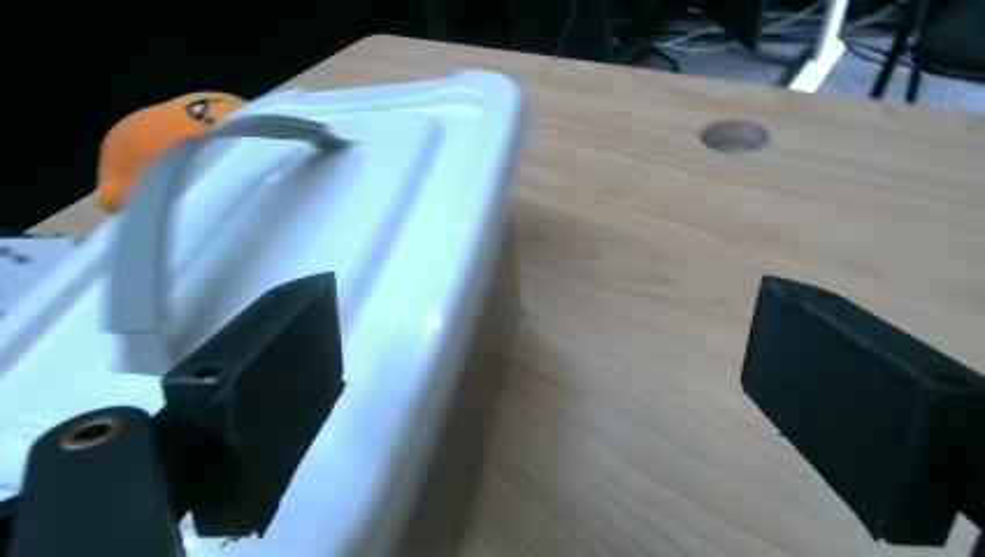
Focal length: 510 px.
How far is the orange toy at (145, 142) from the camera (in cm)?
44.9
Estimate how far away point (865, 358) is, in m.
0.07
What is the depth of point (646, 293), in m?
0.30
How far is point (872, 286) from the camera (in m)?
0.27
